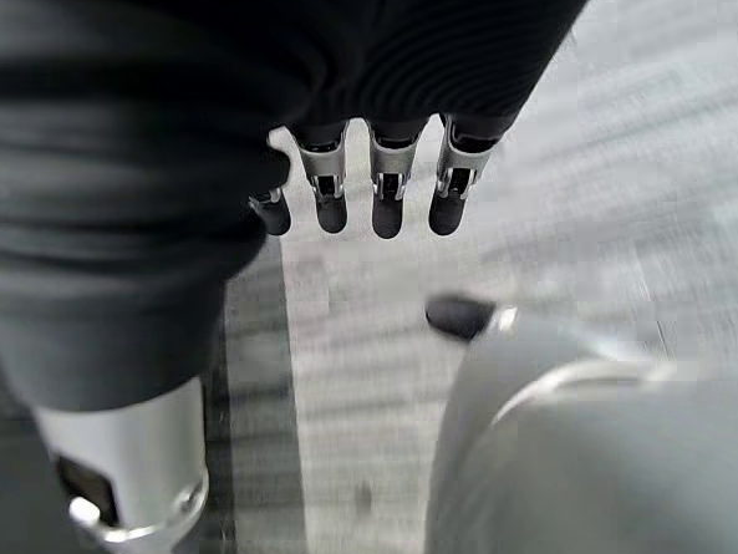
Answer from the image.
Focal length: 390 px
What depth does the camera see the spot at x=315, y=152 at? Roughly 0.139 metres.
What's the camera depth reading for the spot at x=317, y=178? Roughly 0.160 metres.
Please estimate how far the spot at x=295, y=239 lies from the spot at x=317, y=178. Roughly 0.564 metres.
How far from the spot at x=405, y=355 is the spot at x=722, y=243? Roughly 0.429 metres.
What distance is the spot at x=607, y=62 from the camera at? Roughly 0.597 metres.
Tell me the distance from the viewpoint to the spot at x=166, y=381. Roughly 0.063 metres.
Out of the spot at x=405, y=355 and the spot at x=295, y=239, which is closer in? The spot at x=405, y=355.
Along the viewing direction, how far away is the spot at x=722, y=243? Roughly 0.505 metres.
